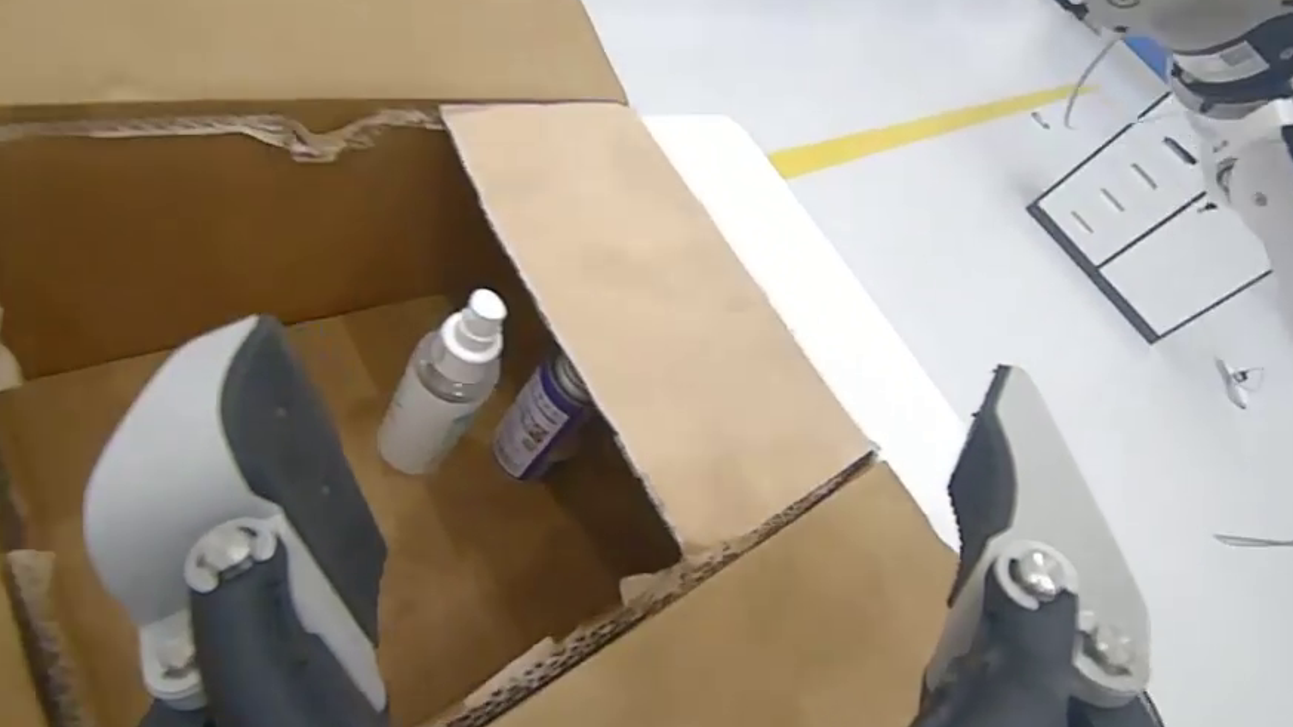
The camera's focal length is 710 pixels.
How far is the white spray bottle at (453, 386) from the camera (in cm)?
31.4
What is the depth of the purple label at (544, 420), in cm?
37.5
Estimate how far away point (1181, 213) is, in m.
2.38
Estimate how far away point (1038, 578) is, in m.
0.08
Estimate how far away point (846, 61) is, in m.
2.65
